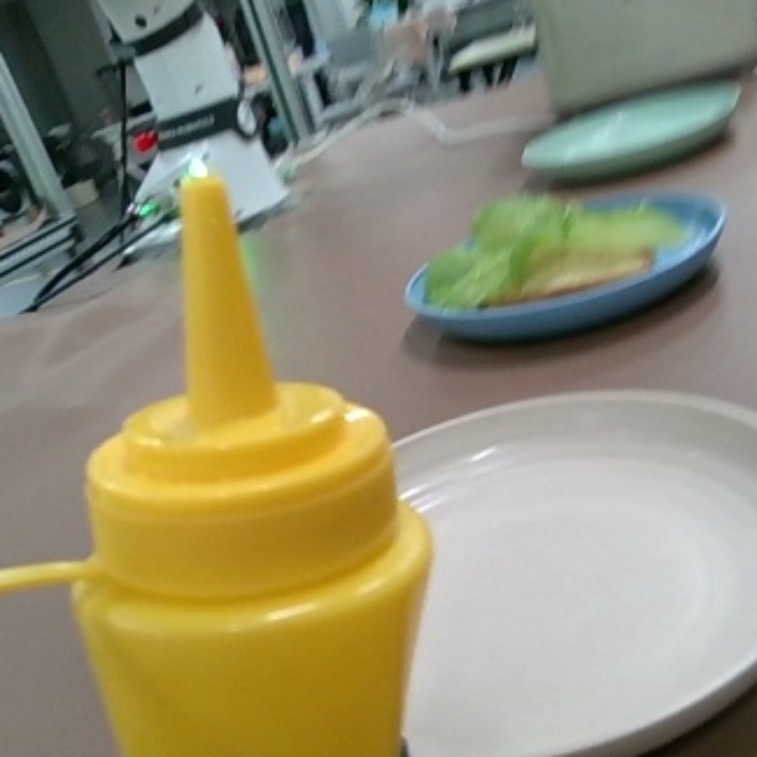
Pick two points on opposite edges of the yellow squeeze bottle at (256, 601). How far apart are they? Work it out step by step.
Real span ≈ 3.5 cm
Endpoints: (81, 582), (416, 619)
Span in pixels = √((416 - 81)² + (619 - 582)²) = 337 px
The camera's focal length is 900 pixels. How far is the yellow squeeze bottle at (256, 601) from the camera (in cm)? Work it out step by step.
Distance = focal length · real span / span in pixels = 900 · 3.5 / 337 = 9.3 cm
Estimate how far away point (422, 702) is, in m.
0.270
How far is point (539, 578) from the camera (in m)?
0.307
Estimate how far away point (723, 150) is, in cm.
75.7
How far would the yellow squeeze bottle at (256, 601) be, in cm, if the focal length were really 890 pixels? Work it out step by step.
Distance = focal length · real span / span in pixels = 890 · 3.5 / 337 = 9.2 cm
